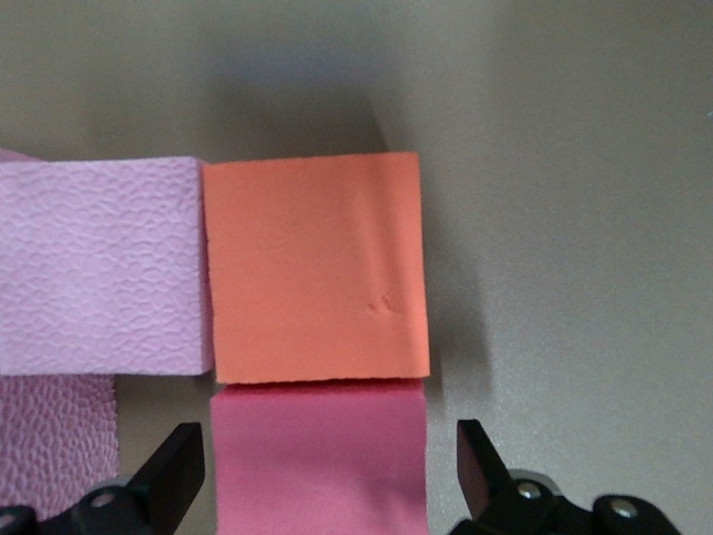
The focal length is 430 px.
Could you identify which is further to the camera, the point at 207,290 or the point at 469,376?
the point at 469,376

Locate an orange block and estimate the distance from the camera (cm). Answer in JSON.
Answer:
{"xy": [314, 269], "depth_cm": 11.7}

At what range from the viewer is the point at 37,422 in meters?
0.141

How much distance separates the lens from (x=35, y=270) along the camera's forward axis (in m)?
0.118

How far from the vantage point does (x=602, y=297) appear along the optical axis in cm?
17.1

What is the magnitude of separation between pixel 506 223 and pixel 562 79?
6.2cm

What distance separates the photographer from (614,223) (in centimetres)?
17.1

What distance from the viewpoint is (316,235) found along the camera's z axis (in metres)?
0.117

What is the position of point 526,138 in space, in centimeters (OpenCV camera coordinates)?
(6.7, -5.2, 17.2)

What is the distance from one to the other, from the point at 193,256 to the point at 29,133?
127mm

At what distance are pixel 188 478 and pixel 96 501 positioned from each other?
38 mm

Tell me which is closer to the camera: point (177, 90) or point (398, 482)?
point (398, 482)

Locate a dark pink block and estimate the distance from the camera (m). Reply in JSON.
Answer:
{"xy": [318, 457], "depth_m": 0.120}

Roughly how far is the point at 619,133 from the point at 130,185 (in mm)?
178

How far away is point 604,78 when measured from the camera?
0.560ft

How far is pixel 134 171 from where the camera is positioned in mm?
117

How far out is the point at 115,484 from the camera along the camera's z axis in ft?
0.381

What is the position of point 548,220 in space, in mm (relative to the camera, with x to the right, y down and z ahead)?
(76, -20, 172)

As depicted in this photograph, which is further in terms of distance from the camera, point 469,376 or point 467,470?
point 469,376
